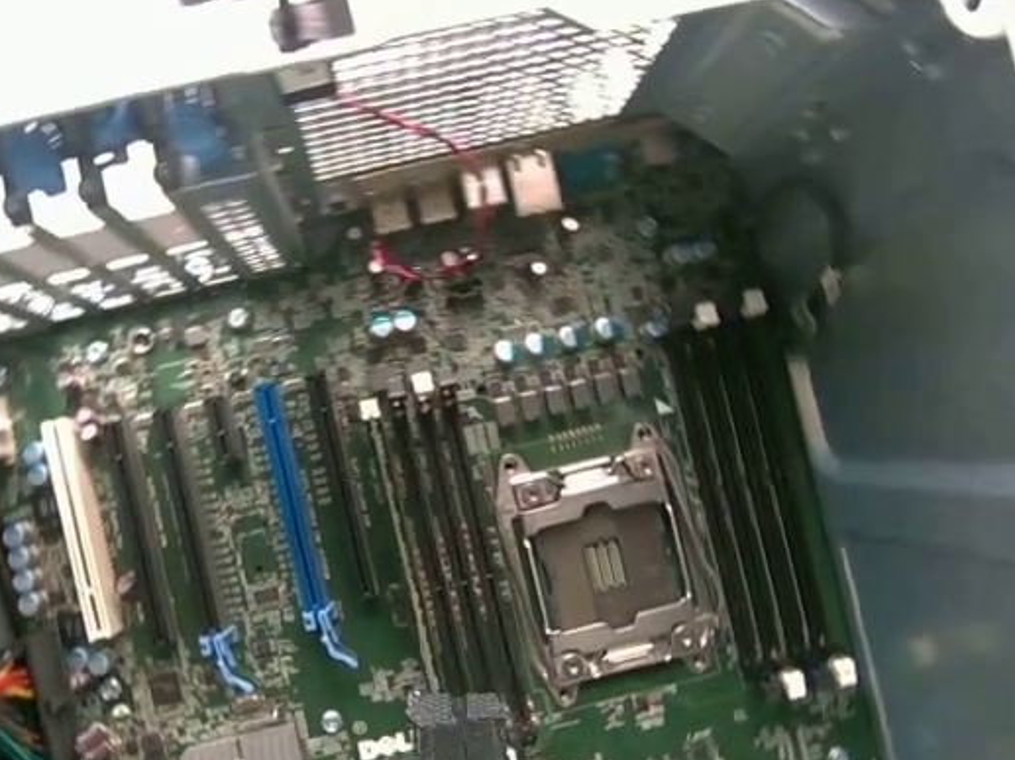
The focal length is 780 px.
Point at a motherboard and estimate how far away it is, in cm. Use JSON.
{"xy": [487, 452], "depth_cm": 31.4}
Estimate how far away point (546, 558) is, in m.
0.310
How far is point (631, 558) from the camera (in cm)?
31.0
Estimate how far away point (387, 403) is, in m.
0.309
